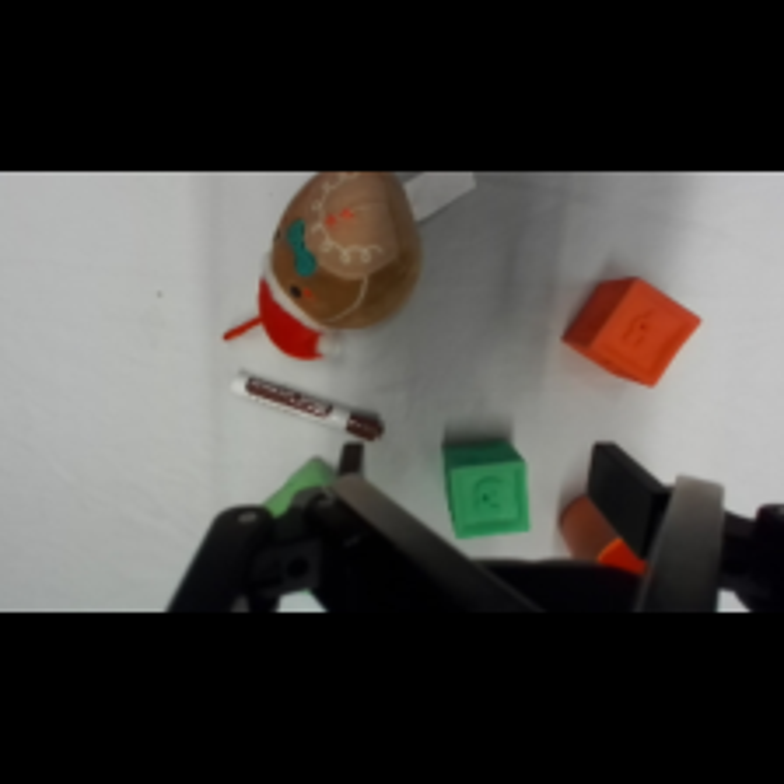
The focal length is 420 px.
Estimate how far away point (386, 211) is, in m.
0.255
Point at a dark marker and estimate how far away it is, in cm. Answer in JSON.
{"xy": [309, 404], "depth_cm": 34.6}
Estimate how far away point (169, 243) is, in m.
0.330
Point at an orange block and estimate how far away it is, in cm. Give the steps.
Location: (631, 330)
Endpoints: (585, 299), (675, 359)
Size in pixels = √((675 − 585)² + (359 − 299)²) = 108 px
Actual size ≈ 7.7 cm
Depth = focal length × actual size / size in pixels = 420 × 7.7 / 108 = 29.9 cm
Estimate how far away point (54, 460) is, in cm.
36.6
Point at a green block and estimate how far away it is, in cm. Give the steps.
Location: (484, 484)
Endpoints: (451, 493), (527, 485)
Size in pixels = √((527 − 451)² + (493 − 485)²) = 76 px
Actual size ≈ 5.8 cm
Depth = focal length × actual size / size in pixels = 420 × 5.8 / 76 = 32.1 cm
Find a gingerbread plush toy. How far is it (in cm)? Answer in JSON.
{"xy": [344, 250], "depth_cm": 25.3}
